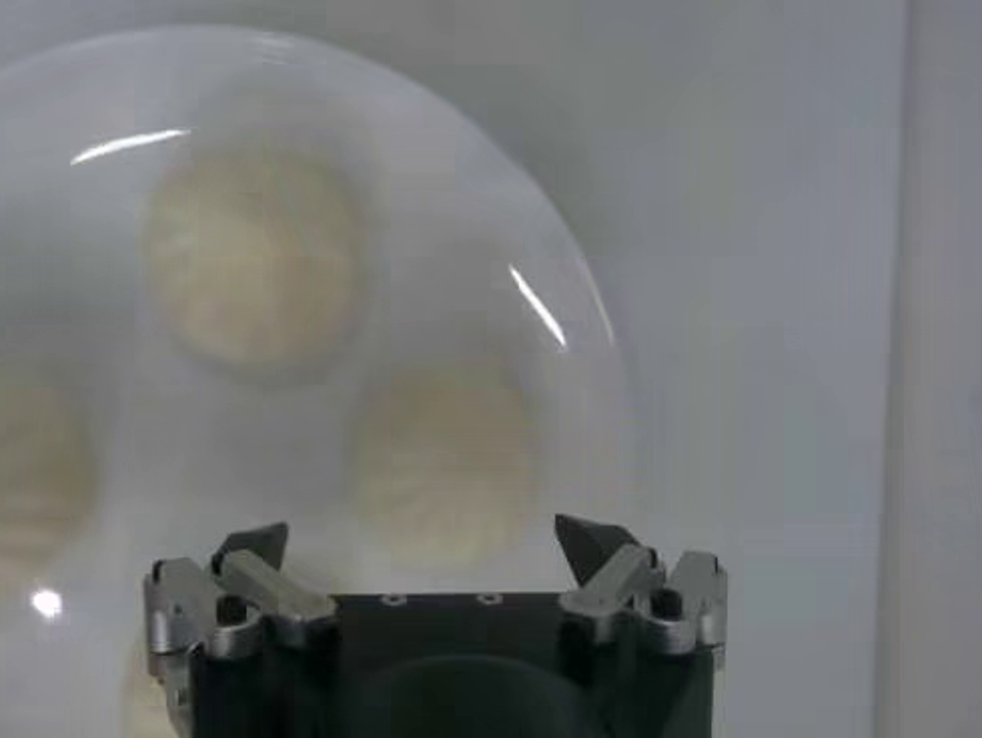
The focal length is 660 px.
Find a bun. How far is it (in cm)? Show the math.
Location: (441, 460)
Edge pixels: (444, 361), (444, 566)
Size in pixels = 566 - 361 = 205 px
Physical size ≈ 8.7 cm
Distance = focal length × physical size / size in pixels = 660 × 8.7 / 205 = 28.0 cm
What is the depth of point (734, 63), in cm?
34.2
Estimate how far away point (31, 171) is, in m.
0.226
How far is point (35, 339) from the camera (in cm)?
23.4
